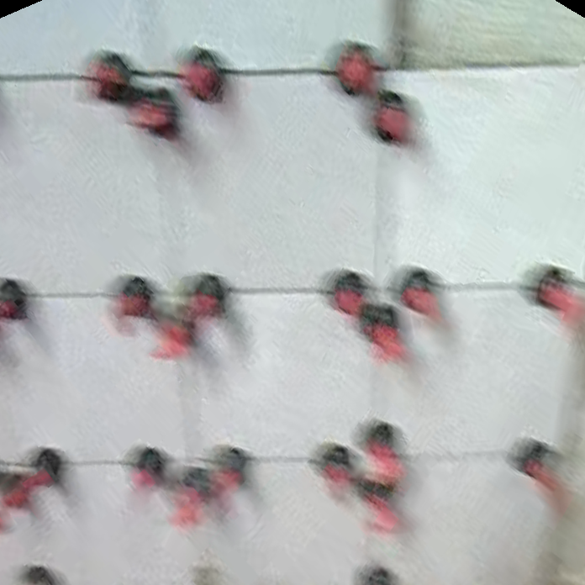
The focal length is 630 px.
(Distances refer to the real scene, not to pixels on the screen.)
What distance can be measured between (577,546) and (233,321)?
36.9cm

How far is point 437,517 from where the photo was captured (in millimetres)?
516

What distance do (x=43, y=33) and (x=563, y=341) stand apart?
1.528 feet

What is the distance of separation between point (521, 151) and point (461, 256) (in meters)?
0.08

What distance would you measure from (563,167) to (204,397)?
317 millimetres

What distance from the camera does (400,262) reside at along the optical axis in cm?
44.5

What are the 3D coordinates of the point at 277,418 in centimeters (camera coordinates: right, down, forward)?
(-1.2, 10.0, 49.9)

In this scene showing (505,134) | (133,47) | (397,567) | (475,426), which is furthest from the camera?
(397,567)

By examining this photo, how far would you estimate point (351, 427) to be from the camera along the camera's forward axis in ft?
1.63

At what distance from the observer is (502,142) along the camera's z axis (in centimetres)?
42.7

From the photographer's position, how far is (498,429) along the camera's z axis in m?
0.49

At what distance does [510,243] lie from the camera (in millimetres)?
443

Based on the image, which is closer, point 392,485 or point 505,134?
point 505,134

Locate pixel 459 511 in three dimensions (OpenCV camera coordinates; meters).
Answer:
(0.138, 0.181, 0.516)

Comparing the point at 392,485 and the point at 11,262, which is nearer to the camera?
the point at 392,485

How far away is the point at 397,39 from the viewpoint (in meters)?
0.39

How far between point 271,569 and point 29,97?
0.45m

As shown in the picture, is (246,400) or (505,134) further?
(246,400)

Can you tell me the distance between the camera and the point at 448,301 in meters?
0.45

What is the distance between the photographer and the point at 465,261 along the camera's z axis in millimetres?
442

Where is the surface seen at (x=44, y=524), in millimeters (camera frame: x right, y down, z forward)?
(-208, 194, 525)

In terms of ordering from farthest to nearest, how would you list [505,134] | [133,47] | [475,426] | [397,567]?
[397,567] → [475,426] → [505,134] → [133,47]

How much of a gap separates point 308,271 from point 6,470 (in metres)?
0.30
